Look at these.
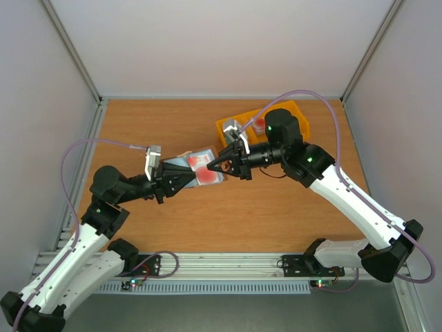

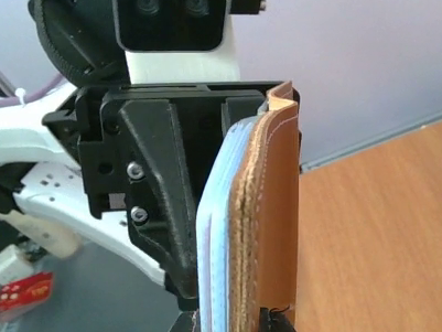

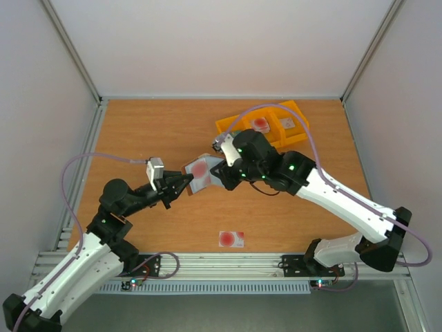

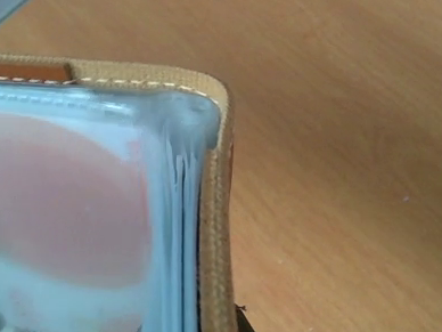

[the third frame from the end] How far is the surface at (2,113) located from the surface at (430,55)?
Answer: 594 mm
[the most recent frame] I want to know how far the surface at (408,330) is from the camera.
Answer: 336 mm
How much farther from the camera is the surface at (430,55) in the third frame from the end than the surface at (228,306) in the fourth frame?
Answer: 594 mm
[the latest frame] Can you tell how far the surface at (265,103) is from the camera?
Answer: 432 mm
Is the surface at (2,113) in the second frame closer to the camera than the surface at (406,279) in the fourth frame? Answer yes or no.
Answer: no
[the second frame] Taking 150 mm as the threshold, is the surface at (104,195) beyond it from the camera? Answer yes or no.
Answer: yes
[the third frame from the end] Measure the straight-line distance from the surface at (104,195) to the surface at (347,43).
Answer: 548 mm
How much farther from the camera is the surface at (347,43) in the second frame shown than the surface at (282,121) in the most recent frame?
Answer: 229 mm
